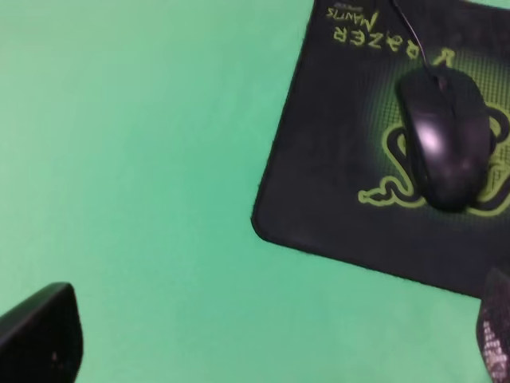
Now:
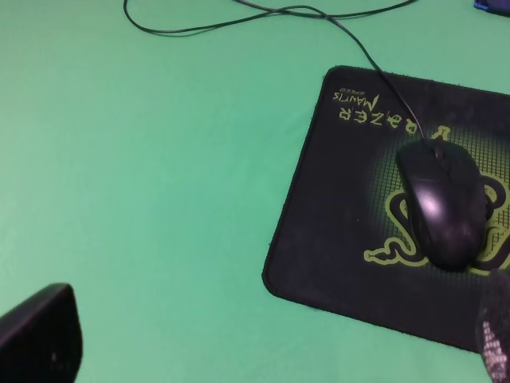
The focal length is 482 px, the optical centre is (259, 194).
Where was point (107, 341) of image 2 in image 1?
[89, 291]
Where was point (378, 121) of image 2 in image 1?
[376, 43]
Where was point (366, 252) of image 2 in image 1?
[360, 193]
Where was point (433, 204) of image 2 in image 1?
[434, 141]
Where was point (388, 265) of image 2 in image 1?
[383, 206]
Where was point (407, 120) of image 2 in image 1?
[408, 42]
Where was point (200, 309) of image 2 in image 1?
[186, 255]
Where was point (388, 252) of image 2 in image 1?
[384, 192]
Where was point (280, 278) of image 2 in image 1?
[270, 221]
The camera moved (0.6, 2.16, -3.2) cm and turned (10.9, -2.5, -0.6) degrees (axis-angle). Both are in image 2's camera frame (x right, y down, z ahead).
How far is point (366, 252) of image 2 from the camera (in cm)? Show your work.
Match in image 1: (360, 193)
Lens distortion: small
With the camera's turn undone = (360, 193) rotated by (-10.9, 2.5, 0.6) degrees = (384, 287)
Shift in y = 287 - 252 = 35 px
Pixels from centre = 287 - 194 = 93 px
Depth = (focal length * move down - pixels from centre * move ahead) / shift = (482 * 2.16 - 93 * (-3.2)) / 35 = (1041.12 - (-297.6)) / 35 = 1338.72 / 35 = 38.2 cm
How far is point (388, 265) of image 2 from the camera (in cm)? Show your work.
Match in image 1: (383, 206)
Lens distortion: small
With the camera's turn undone = (383, 206) rotated by (-10.9, 2.5, 0.6) degrees = (408, 302)
Shift in y = 302 - 265 = 37 px
Pixels from centre = 302 - 194 = 108 px
Depth = (focal length * move down - pixels from centre * move ahead) / shift = (482 * 2.16 - 108 * (-3.2)) / 37 = (1041.12 - (-345.6)) / 37 = 1386.72 / 37 = 37.5 cm
